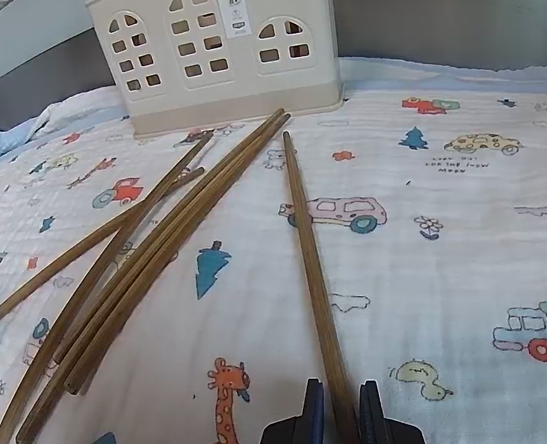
camera to the spot at (455, 363) distance pls
I need it in centimetres. A rough figure will do. Don't use digits.

twelve centimetres

In the actual world, the steel splashback @ (464, 9) is how far from the cream utensil holder @ (210, 47), in centimetres? A rough figure will do. Don't use digits.

twenty-five centimetres

In this picture, how far from the camera is the cream utensil holder @ (210, 47), in centimetres? A rough figure will do. Don't use digits.

twenty-eight centimetres

Depth reading at the spot at (510, 50), in centimetres? A rough figure will do. Don't use digits.

thirty-three centimetres

